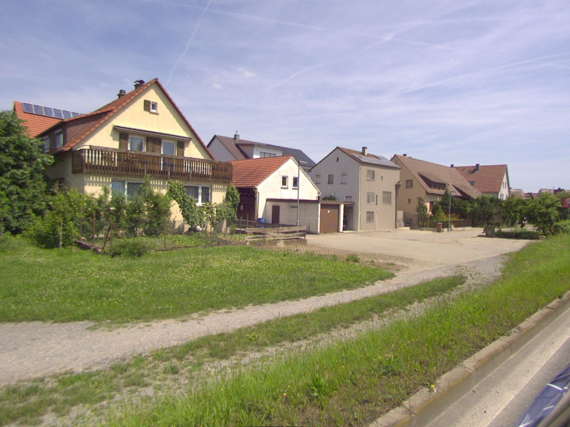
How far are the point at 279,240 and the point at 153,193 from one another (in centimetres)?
719

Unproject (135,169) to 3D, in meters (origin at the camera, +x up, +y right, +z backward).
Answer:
(2.28, -8.14, -18.96)

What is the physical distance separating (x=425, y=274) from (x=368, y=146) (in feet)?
129

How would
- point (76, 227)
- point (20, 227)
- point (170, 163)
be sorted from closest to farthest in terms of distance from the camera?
point (76, 227)
point (20, 227)
point (170, 163)

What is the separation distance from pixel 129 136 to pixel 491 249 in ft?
69.1

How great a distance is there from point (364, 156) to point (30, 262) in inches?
1577

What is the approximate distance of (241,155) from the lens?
45.0 meters

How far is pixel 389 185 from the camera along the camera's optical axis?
4580 centimetres

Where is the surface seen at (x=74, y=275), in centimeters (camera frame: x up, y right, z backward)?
(-141, -494, -819)

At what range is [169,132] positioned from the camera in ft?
74.2

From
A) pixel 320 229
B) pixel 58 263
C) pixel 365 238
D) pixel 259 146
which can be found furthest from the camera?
pixel 259 146

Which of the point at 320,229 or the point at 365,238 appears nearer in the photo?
the point at 365,238

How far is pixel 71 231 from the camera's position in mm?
13096

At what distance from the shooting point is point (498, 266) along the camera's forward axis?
41.4 ft

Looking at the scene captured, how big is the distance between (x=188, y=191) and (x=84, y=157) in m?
6.01

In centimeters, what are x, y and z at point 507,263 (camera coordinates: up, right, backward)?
(-177, 815, -1325)

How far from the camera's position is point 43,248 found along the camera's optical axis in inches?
514

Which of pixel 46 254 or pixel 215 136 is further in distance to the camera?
pixel 215 136

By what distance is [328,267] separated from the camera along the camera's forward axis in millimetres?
10554

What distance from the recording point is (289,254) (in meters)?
12.6

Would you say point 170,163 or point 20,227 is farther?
point 170,163

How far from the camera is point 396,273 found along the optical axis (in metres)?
10.4

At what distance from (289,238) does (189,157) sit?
10.1m
